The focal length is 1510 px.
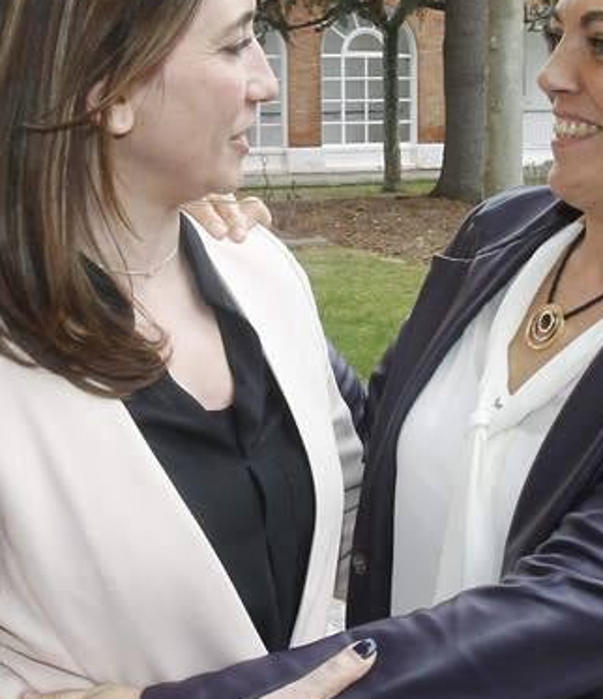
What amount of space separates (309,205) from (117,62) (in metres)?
19.4

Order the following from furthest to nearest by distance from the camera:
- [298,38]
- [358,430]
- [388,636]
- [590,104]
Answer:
[298,38] > [358,430] > [590,104] > [388,636]

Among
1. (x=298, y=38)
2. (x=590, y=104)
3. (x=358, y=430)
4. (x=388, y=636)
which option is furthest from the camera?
(x=298, y=38)

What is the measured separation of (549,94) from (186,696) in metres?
0.95

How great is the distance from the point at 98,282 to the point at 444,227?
54.5 feet

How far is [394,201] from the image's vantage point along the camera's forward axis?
20.6 meters

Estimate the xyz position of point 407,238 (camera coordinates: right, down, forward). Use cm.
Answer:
(121, -126, 1720)

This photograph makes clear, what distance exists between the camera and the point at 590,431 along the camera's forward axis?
1.71 meters

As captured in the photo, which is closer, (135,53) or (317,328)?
(135,53)

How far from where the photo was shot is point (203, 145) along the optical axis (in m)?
1.65

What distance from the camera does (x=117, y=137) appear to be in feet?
5.36

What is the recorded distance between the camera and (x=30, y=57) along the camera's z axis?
1570 mm

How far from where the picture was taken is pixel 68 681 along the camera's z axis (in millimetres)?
1591

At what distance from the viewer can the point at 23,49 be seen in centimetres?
157

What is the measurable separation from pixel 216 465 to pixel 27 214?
1.13 ft

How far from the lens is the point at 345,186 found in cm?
2900

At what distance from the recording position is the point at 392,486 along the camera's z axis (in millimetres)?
1997

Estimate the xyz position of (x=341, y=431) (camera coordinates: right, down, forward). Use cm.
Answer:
(6, 12, 216)

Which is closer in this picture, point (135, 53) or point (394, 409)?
point (135, 53)

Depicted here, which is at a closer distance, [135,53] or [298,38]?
[135,53]

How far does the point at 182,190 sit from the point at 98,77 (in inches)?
7.2

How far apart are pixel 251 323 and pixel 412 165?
109 feet

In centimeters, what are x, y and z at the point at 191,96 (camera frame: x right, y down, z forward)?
(-12, -27, 162)
